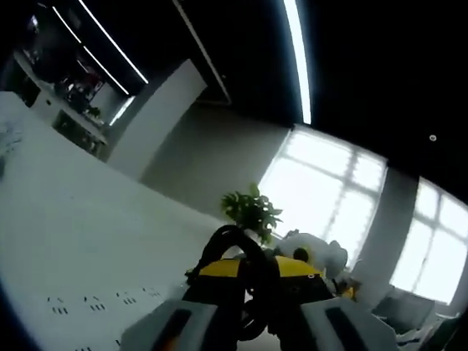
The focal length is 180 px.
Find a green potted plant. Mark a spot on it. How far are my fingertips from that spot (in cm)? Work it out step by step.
Where the fingertips would meet: at (251, 244), depth ≈ 12.4 cm
Green potted plant: at (252, 212), depth ≈ 95.3 cm
Forward = object depth - fingertip depth = 95.3 - 12.4 = 82.9 cm
Right of the fingertips ≈ -0.9 cm
Down from the fingertips ≈ 14.7 cm
Distance = sqrt(forward^2 + right^2 + down^2) = sqrt(82.9^2 + (-0.9)^2 + 14.7^2) = 84.2 cm
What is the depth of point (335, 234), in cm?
214.4
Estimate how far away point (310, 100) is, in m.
2.06
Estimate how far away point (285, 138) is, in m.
2.79
